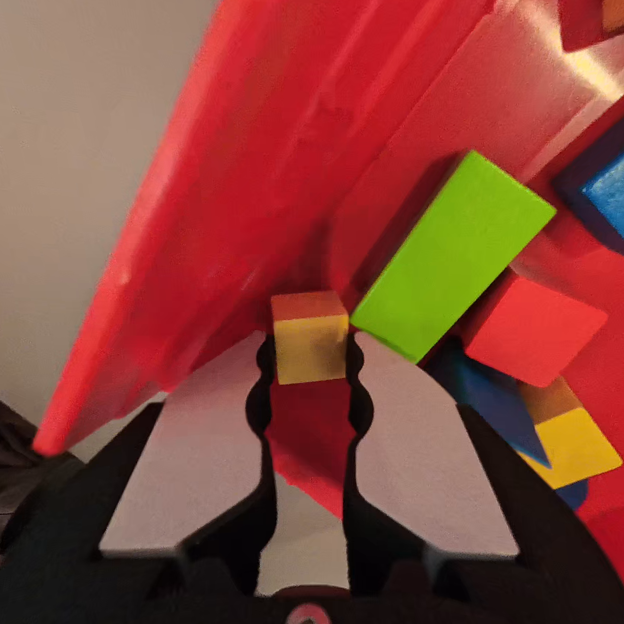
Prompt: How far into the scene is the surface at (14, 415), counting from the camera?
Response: Roughly 35.2 cm from the viewpoint.

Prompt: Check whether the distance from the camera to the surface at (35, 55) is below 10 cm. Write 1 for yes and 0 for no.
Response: 0

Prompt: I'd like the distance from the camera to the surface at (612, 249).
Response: Close to 12.2 cm.

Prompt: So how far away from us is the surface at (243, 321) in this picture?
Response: About 14.7 cm from the camera.

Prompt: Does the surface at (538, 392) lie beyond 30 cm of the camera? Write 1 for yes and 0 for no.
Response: 0

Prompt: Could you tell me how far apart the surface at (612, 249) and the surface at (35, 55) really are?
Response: Close to 21.6 cm.

